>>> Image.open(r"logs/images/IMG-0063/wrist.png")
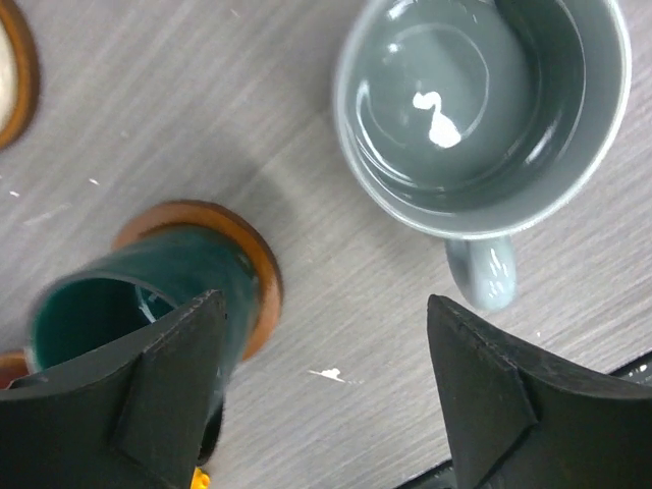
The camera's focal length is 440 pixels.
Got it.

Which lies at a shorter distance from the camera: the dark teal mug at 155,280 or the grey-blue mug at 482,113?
the dark teal mug
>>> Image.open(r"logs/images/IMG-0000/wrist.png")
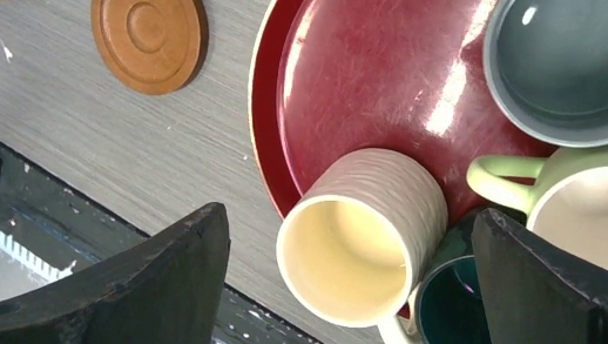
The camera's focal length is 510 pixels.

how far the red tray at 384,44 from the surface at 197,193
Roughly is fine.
approximately 220 millimeters
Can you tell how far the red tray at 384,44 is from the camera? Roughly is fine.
approximately 345 millimeters
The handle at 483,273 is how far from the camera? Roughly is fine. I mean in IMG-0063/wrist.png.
approximately 162 millimeters
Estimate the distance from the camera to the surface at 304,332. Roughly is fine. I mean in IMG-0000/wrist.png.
approximately 469 millimeters
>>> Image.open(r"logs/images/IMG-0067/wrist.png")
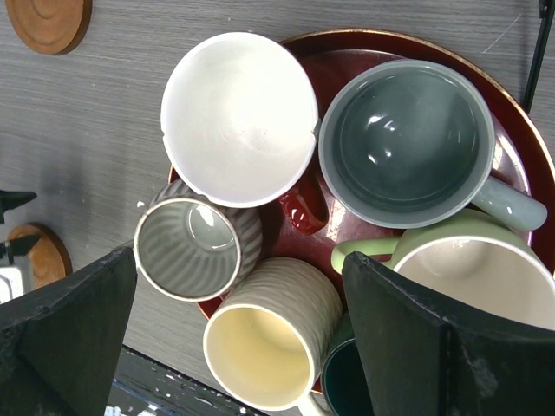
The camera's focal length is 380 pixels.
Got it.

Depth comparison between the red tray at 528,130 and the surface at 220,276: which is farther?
the surface at 220,276
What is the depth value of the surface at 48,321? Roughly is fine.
approximately 78 millimeters
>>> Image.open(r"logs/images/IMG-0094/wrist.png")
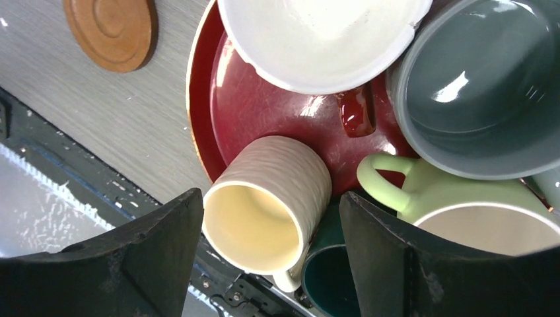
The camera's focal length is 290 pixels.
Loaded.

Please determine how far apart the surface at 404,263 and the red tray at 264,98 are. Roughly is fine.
approximately 214 millimeters
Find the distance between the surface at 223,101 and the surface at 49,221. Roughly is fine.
approximately 457 millimeters
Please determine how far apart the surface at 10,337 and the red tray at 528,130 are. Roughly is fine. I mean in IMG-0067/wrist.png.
approximately 280 millimeters
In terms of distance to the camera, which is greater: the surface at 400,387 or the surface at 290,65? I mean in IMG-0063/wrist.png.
the surface at 400,387
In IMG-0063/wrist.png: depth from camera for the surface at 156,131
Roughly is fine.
approximately 250 millimeters
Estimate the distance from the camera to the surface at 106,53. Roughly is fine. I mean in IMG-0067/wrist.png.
approximately 359 millimeters
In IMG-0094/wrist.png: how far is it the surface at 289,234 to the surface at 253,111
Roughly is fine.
approximately 122 millimeters
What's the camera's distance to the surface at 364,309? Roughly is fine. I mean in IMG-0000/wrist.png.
approximately 330 millimeters
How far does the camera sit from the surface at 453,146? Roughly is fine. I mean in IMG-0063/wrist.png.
approximately 231 millimeters
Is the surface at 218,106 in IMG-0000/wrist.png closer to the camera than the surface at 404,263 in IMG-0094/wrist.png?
nope
